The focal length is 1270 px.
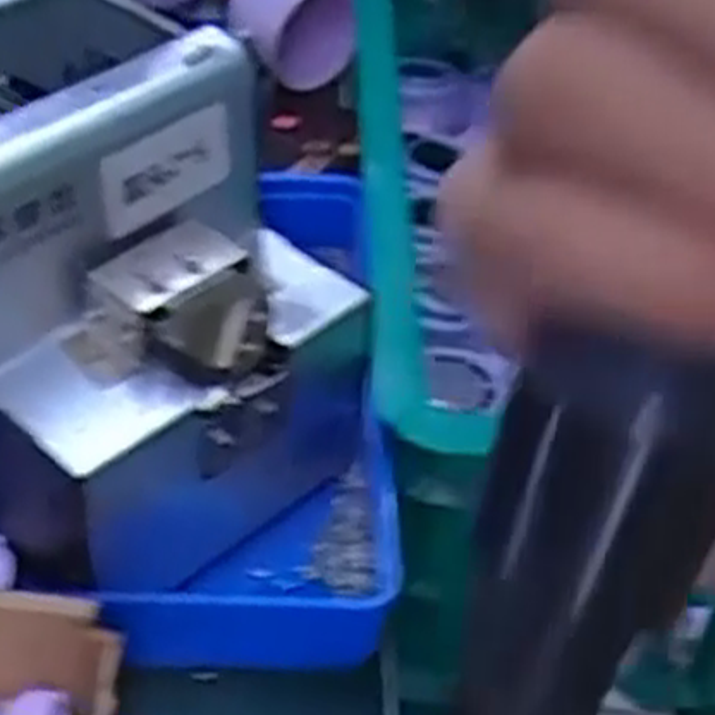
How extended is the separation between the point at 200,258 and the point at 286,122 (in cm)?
25.5

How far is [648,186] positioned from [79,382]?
253 mm

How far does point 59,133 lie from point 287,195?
0.647 ft

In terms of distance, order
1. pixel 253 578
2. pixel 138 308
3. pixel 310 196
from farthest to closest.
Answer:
pixel 310 196 → pixel 253 578 → pixel 138 308

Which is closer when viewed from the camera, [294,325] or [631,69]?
[631,69]

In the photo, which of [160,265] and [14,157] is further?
[160,265]

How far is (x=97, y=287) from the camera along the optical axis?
382mm

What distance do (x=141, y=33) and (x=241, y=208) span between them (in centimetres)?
7.0

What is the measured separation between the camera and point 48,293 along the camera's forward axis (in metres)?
0.388

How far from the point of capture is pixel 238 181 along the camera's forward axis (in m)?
0.425

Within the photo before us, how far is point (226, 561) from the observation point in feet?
1.388

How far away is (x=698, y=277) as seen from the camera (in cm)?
15.4

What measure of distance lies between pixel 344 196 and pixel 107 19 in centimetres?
14.6

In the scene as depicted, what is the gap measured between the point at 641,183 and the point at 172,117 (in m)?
0.254

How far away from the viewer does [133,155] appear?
0.384 m

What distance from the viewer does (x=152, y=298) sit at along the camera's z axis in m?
0.379

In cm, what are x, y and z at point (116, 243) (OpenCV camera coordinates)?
(-7.7, -3.6, 39.9)

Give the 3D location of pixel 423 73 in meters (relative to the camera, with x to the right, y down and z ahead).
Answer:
(0.039, -0.170, 0.765)

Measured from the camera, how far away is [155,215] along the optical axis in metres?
0.402

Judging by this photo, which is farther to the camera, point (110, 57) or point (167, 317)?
point (110, 57)

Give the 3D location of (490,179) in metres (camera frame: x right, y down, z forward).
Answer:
(0.018, -0.024, 0.171)

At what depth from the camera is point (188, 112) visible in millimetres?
393

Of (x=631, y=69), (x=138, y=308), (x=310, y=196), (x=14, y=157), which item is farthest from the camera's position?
(x=310, y=196)
